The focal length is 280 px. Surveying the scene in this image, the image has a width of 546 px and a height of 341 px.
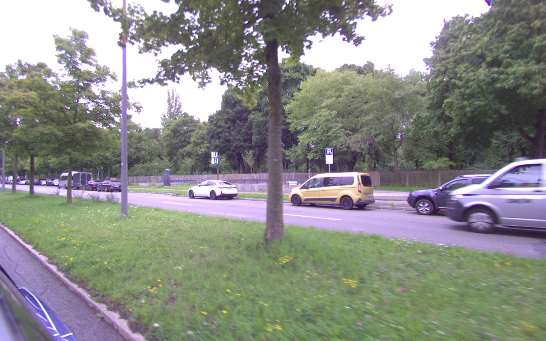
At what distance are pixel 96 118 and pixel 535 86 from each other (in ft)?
62.0

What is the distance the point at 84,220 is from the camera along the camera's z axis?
8003 millimetres

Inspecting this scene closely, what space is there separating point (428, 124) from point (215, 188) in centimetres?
1556

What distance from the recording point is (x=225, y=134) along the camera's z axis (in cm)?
5150

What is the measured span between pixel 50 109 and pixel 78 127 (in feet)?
5.26

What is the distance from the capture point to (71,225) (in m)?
6.76

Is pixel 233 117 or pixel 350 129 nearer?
pixel 350 129

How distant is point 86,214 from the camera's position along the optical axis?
376 inches

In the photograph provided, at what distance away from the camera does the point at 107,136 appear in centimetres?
1211

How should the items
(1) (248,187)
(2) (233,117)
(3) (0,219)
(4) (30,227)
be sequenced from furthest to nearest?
(2) (233,117) → (1) (248,187) → (3) (0,219) → (4) (30,227)

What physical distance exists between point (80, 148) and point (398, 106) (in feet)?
75.6

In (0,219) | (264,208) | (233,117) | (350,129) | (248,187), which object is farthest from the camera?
(233,117)

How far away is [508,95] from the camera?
14.8 m

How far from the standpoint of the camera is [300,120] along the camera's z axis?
3495 cm

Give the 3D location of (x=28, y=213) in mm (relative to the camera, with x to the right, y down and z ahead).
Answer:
(-8484, 1525, 10017)

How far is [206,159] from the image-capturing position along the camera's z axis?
60370mm

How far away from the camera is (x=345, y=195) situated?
14.1 metres

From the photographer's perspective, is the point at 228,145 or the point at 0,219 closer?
the point at 0,219

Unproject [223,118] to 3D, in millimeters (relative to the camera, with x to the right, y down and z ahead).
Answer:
(-8315, -9210, 52216)

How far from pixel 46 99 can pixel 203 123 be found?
62052 millimetres

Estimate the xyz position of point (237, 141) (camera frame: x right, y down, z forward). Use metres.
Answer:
(-5.77, -5.05, 52.12)

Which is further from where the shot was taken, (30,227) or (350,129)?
(350,129)

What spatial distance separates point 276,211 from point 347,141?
1555cm
